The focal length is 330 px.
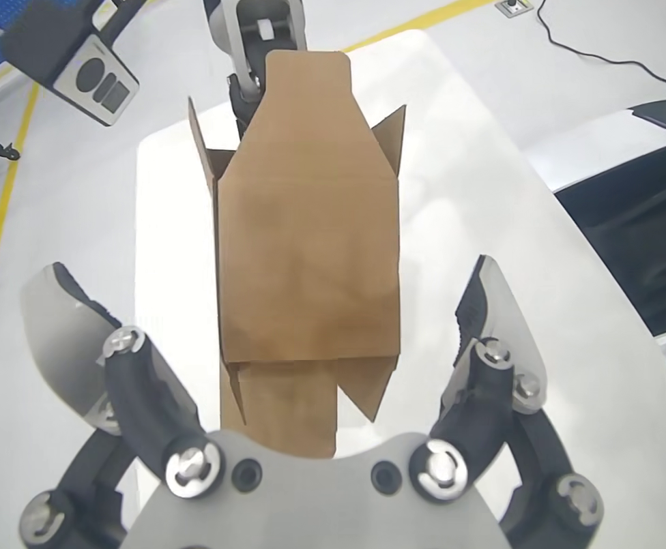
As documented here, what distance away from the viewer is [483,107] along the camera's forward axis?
0.47 meters

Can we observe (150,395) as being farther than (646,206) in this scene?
No

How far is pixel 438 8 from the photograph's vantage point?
1390 mm

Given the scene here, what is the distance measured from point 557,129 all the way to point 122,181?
184.1 cm

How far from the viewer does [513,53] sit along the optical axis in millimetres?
1210

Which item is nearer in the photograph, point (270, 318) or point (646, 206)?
point (270, 318)

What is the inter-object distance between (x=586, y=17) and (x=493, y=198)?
1442 millimetres

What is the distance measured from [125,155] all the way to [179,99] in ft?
1.35

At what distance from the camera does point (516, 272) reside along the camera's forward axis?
15.11 inches

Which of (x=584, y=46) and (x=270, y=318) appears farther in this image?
(x=584, y=46)

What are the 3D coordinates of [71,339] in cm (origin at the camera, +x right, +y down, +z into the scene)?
(-6.0, 1.5, 7.1)

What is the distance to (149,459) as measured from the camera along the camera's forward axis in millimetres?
63

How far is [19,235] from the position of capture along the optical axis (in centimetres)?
156.3

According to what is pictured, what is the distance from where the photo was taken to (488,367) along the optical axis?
0.08m

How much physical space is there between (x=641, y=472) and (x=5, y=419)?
1.87 meters

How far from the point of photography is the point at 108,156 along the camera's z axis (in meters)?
1.59

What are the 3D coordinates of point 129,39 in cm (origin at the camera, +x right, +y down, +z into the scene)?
(-141.3, -162.8, 200.9)

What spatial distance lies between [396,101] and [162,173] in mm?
430

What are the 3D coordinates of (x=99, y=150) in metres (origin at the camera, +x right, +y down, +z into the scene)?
(-1.269, -0.668, 1.630)

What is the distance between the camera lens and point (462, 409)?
7.5 centimetres

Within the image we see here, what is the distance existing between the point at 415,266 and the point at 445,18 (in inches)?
60.41

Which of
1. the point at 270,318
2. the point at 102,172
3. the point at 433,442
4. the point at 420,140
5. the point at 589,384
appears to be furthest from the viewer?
the point at 102,172

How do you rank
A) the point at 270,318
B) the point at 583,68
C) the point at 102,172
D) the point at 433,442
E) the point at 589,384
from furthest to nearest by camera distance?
the point at 102,172
the point at 583,68
the point at 589,384
the point at 270,318
the point at 433,442
